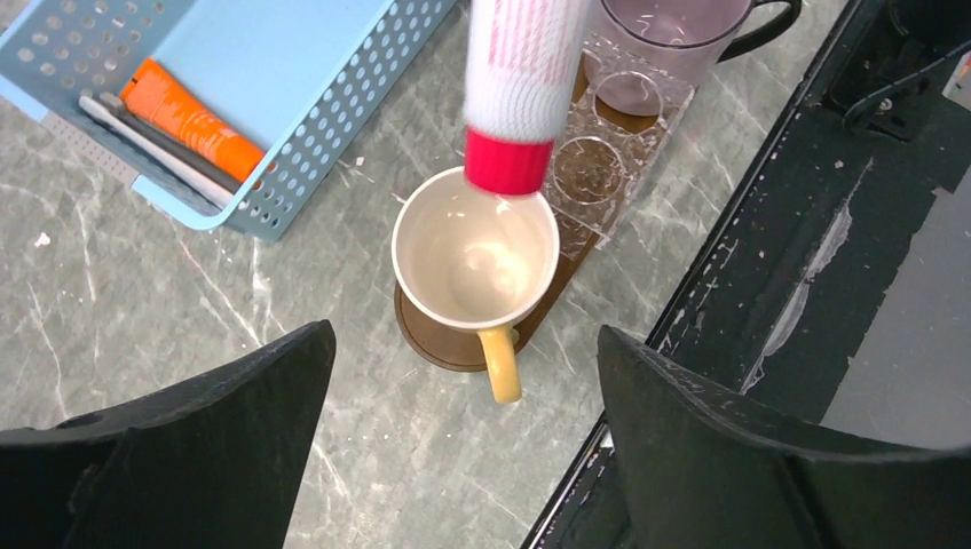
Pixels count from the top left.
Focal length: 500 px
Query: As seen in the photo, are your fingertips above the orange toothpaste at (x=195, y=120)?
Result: no
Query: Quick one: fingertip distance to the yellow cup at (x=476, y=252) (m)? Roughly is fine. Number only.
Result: 0.15
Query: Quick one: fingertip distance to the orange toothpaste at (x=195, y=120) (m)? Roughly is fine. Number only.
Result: 0.33
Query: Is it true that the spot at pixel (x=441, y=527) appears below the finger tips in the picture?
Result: yes
